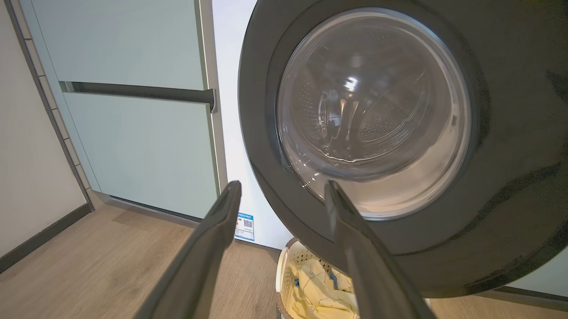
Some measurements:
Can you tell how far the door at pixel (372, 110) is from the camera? roughly 423 mm
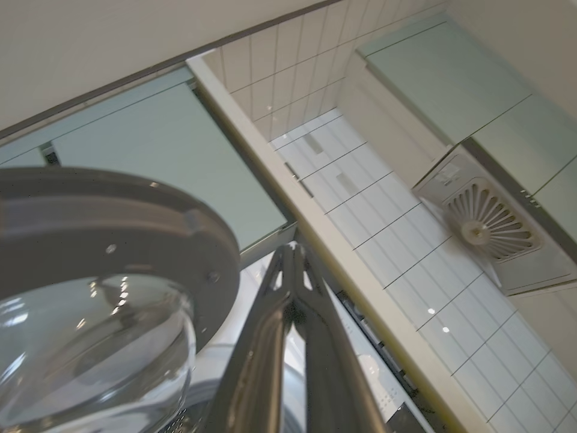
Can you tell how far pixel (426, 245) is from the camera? roughly 1304 mm
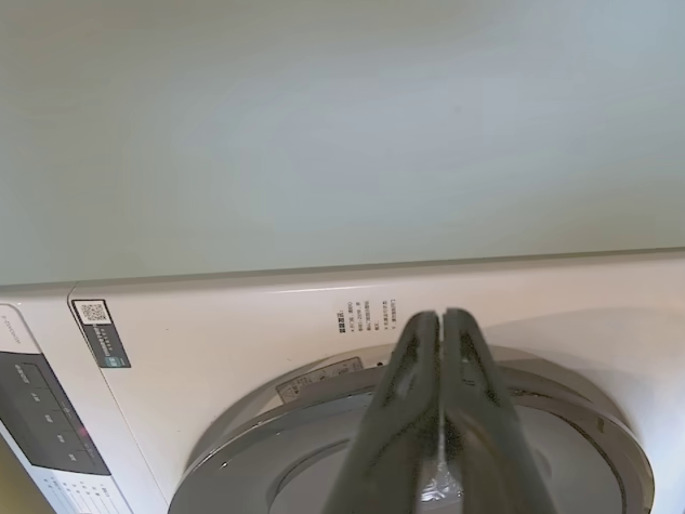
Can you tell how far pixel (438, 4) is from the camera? roughly 293 mm
